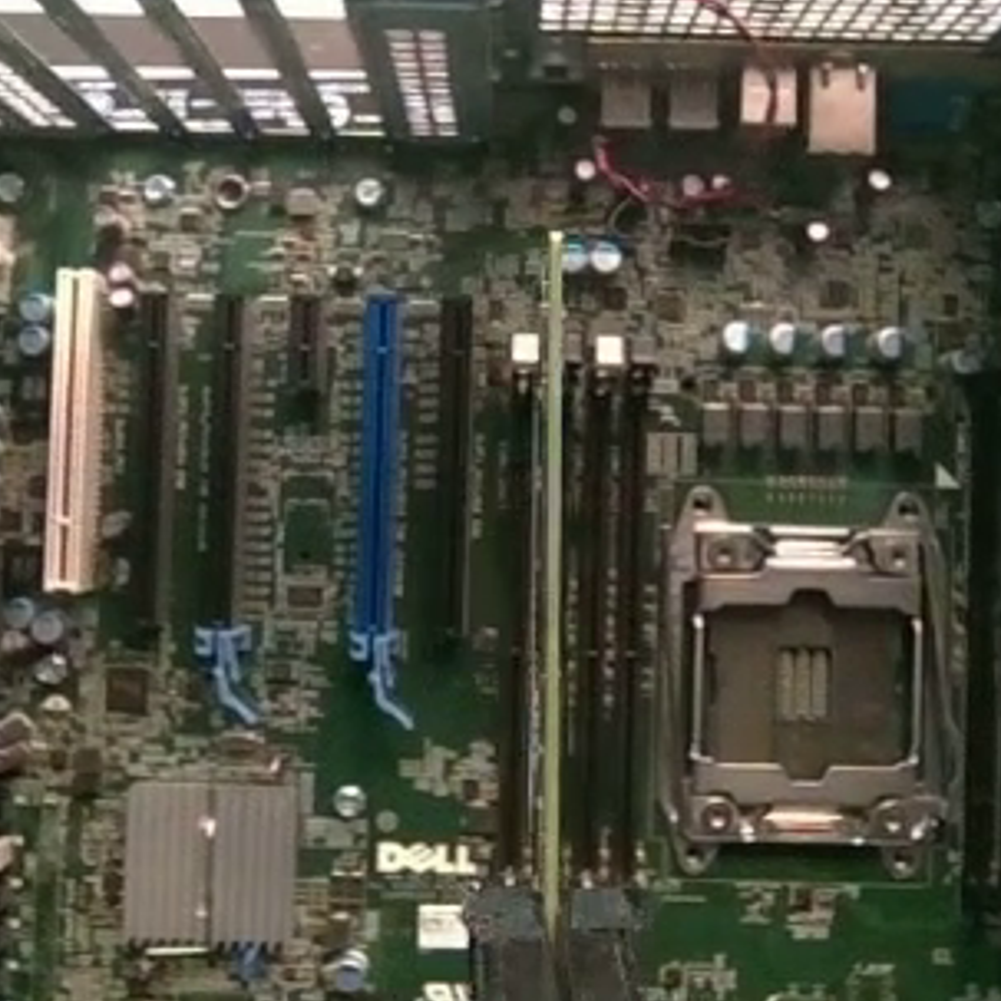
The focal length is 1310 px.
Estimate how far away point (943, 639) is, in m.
0.348
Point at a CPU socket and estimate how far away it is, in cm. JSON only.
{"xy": [807, 708], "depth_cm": 34.9}
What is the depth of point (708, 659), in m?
0.349
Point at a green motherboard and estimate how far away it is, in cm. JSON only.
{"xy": [368, 668], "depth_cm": 35.2}
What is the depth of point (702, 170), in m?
0.357
